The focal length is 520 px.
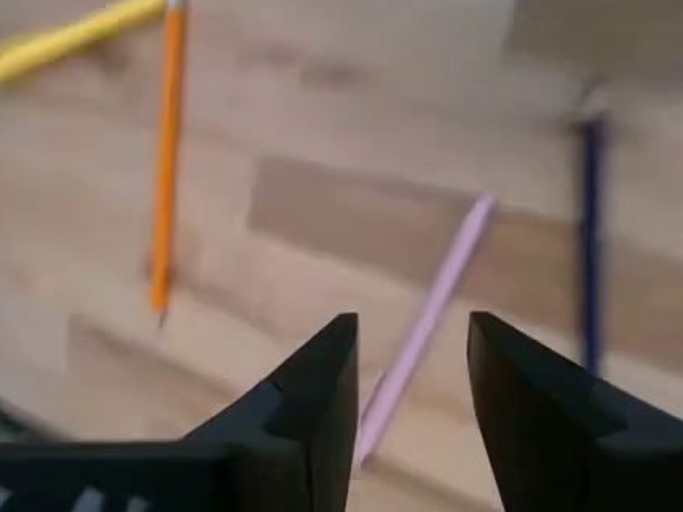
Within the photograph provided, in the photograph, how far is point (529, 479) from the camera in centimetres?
7.5

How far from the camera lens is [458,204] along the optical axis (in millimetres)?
215

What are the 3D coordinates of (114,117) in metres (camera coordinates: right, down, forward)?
(-0.123, -0.075, 0.285)

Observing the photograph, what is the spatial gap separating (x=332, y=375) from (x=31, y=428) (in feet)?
1.25

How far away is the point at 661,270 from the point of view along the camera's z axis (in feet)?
0.62

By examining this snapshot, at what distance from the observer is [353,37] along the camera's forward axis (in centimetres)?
22.0

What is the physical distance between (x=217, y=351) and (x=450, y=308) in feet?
0.44

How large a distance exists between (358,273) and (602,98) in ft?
0.41

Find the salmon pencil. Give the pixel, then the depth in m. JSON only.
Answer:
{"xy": [431, 316], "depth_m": 0.227}

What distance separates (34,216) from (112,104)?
98mm

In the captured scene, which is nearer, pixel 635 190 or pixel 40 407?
pixel 635 190

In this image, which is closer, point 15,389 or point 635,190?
point 635,190

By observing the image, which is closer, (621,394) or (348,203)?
(621,394)

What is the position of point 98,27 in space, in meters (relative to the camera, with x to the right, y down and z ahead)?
(-0.124, -0.117, 0.268)

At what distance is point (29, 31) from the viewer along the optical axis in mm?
298

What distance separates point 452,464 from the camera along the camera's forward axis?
24.2cm

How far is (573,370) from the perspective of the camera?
7.7 centimetres

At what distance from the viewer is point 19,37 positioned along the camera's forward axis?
30.2cm

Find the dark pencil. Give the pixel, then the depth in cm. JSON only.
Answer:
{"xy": [589, 228], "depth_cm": 19.4}
